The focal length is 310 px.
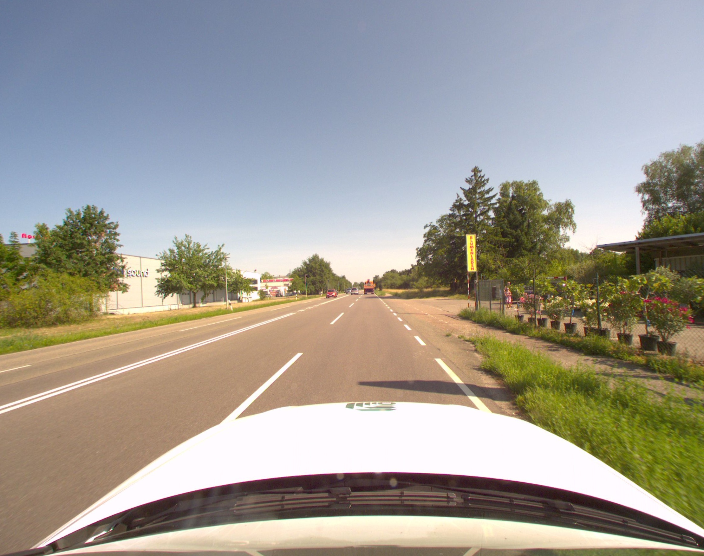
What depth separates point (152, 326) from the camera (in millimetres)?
16609

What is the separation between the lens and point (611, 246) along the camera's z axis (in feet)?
48.0

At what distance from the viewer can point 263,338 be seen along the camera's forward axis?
957 centimetres

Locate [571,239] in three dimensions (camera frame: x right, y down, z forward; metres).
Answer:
(34.63, -5.88, 46.73)

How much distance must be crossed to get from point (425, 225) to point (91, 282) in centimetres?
3724

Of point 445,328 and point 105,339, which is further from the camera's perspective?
point 105,339

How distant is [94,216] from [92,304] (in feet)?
34.0

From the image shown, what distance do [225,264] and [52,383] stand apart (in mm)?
34411

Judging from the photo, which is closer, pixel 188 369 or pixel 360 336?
pixel 188 369

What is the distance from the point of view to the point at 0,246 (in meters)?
23.8

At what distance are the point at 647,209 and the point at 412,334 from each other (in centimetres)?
4174

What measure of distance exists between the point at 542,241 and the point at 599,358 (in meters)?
49.1

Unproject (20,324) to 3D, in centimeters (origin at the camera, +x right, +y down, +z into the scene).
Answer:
(-1713, 241, 1682)

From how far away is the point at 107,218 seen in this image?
25.9 meters

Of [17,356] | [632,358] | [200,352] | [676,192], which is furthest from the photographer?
[676,192]

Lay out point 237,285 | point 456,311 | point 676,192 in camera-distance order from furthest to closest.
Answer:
point 237,285 → point 676,192 → point 456,311

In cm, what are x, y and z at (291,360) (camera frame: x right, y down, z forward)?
(-127, 175, 662)

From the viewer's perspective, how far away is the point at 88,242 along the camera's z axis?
23.6 meters

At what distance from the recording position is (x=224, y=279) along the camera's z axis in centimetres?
3218

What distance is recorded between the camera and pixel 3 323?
53.9ft

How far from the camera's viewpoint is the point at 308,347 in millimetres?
8028

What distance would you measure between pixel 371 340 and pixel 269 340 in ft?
10.1

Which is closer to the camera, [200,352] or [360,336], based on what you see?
[200,352]
